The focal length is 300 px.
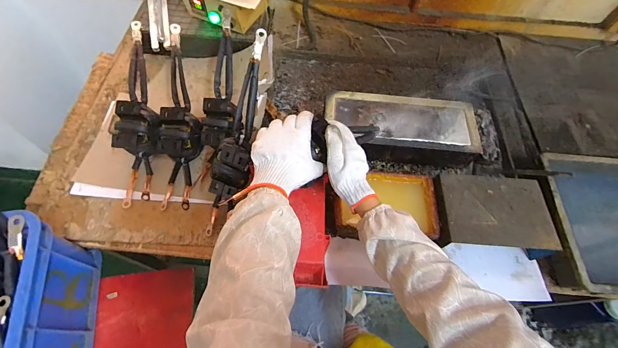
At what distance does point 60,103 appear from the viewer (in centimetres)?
111.5

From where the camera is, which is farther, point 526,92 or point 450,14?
point 450,14

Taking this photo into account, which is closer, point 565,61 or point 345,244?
point 345,244

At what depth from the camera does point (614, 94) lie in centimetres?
80.0

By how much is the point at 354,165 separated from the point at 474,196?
0.273 metres

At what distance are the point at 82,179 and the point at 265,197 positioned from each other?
0.547 metres

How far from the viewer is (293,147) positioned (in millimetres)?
424

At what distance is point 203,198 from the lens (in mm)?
665

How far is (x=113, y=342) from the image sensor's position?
0.559 meters

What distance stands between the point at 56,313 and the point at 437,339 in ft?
1.957

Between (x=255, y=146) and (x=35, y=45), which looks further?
(x=35, y=45)

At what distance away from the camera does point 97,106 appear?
738 millimetres

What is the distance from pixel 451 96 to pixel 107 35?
3.870 ft

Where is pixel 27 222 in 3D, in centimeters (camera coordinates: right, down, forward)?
(-44.8, 7.6, 47.1)

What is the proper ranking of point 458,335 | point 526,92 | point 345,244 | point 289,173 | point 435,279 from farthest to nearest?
point 526,92, point 345,244, point 289,173, point 435,279, point 458,335

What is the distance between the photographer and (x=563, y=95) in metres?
0.832

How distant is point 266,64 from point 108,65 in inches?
17.27

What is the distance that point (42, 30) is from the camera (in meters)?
0.987

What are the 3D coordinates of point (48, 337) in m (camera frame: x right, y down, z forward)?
(-0.415, 0.261, 0.473)

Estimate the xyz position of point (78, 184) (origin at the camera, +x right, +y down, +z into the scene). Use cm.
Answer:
(-50.5, 2.4, 64.9)

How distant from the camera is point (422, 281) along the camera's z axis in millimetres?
371

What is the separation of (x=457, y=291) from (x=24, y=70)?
1.381 meters

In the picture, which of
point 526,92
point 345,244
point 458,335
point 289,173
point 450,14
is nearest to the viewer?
point 458,335
